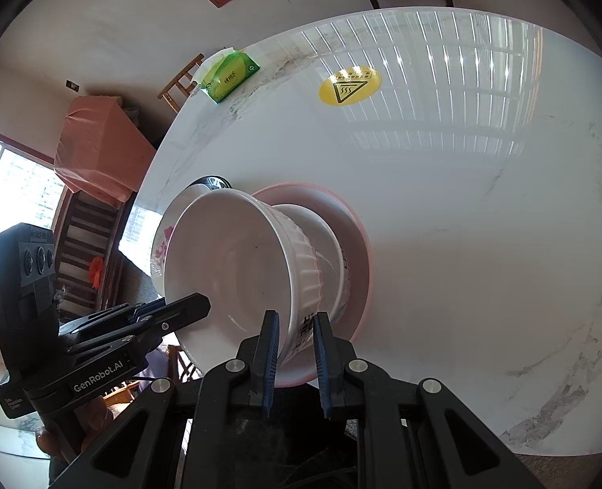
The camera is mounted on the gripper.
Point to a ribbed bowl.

(232,272)

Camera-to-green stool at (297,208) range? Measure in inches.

Green stool not found

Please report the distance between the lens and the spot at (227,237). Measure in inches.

6.7 inches

